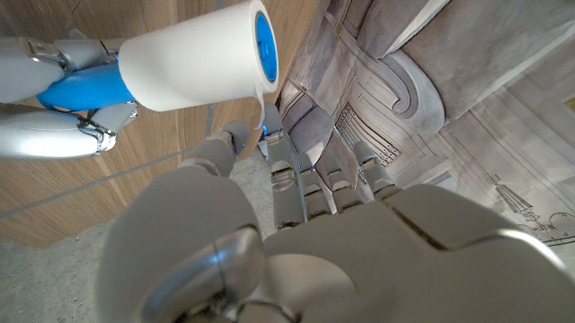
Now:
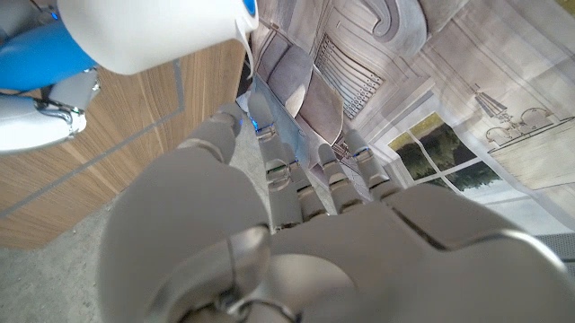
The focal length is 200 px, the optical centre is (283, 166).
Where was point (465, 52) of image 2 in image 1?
[484, 142]
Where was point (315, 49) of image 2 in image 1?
[337, 113]
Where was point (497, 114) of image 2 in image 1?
[521, 210]
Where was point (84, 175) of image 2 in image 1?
[104, 186]
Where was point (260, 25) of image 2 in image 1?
[289, 86]
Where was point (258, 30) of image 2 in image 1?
[288, 89]
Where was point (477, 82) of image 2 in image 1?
[497, 174]
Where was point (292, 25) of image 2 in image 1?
[319, 90]
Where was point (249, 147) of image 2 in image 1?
[261, 190]
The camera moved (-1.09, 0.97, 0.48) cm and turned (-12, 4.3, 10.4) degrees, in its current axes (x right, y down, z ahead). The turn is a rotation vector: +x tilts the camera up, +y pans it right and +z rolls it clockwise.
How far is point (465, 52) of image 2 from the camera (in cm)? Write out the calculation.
In image 1: (484, 142)
Lens distortion: small, but non-square pixels can throw off triangulation
Depth by eye ~ 34.4 cm
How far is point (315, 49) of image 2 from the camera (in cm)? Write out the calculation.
In image 1: (337, 113)
Lens distortion: small, but non-square pixels can throw off triangulation
Depth by eye ~ 54.1 cm
